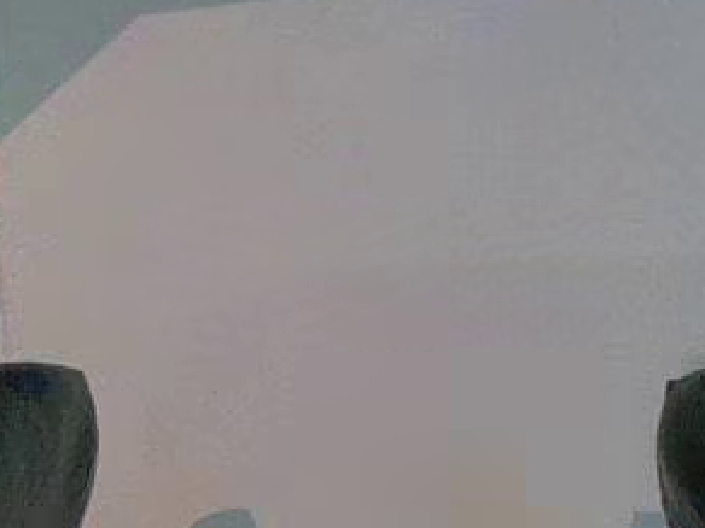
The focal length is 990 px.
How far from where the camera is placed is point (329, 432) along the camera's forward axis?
0.20 m

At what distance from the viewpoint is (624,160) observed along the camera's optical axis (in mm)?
277

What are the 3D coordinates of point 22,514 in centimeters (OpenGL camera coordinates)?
(-2.7, -2.1, -7.9)

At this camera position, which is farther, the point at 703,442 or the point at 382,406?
the point at 382,406

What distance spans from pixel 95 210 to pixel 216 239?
0.04m

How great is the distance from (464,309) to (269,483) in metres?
0.07

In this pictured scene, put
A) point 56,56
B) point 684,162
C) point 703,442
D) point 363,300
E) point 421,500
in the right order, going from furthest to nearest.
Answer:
point 56,56, point 684,162, point 363,300, point 421,500, point 703,442

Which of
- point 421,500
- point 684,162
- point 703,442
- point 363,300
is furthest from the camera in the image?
point 684,162

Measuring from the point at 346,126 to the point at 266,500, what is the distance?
143 millimetres

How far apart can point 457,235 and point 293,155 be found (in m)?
0.06

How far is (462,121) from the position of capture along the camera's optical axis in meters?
0.30

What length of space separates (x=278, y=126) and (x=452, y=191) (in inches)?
2.44

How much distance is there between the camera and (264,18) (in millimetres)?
361

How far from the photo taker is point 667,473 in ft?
0.35

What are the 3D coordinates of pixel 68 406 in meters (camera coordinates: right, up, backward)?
(-0.028, -0.014, -0.094)

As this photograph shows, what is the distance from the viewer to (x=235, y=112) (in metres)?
0.30

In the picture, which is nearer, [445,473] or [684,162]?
[445,473]

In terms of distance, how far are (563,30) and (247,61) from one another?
4.29 inches

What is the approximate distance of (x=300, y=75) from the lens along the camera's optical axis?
0.32m

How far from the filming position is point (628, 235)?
0.816ft

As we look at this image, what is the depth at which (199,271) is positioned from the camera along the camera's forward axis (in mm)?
241

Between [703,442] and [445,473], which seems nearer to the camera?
[703,442]

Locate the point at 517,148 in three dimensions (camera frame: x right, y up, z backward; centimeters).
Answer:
(4.7, 3.2, -28.3)
